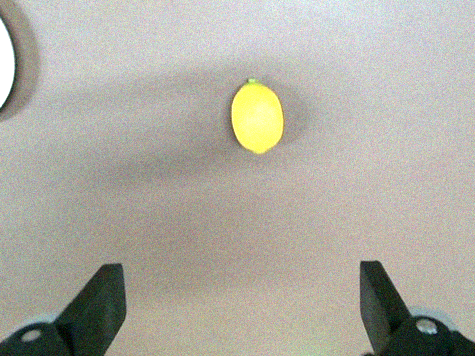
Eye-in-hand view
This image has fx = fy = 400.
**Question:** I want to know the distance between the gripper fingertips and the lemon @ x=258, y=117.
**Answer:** Roughly 31.7cm.

